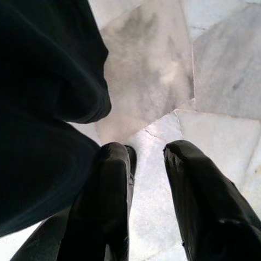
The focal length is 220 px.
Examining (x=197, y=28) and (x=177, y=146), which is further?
(x=197, y=28)

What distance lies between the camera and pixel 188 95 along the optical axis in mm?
653

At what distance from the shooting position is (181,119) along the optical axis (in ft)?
2.15

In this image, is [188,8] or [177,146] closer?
[177,146]

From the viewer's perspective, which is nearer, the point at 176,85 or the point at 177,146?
the point at 177,146

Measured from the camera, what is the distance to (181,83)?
0.65 meters

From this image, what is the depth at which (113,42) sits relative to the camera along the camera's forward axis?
641 millimetres

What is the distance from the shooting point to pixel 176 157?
8.5 cm

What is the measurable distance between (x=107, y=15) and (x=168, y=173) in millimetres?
644

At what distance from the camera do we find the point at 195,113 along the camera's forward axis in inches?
25.80

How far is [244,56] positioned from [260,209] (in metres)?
0.45

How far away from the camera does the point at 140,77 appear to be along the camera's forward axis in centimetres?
64.6

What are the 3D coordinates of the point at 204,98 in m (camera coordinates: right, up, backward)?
(0.214, 0.095, -0.655)

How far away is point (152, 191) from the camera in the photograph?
0.66 metres

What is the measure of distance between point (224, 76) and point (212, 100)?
77 millimetres

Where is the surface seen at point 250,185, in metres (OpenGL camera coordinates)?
(0.352, -0.162, -0.672)

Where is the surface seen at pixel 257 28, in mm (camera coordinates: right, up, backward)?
(367, 295, -657)

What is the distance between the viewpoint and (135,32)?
2.108 feet

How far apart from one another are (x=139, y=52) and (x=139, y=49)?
0.037ft

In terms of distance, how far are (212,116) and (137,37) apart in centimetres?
31.9

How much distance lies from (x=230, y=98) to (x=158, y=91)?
0.686 feet
